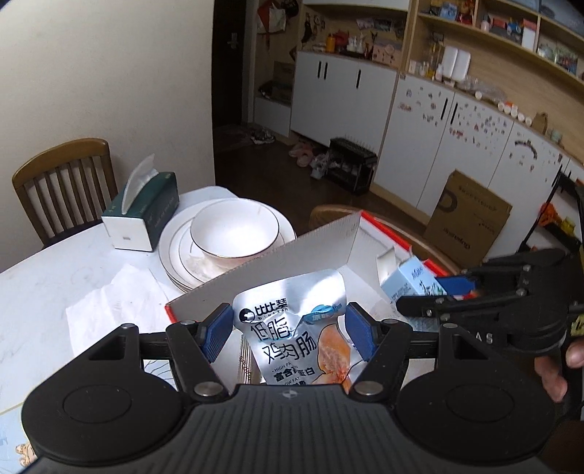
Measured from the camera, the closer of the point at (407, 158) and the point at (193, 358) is the point at (193, 358).
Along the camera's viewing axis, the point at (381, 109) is 1.71 m out.
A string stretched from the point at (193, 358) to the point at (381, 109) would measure 2.04 m.
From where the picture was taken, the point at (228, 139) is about 2.64 m away.
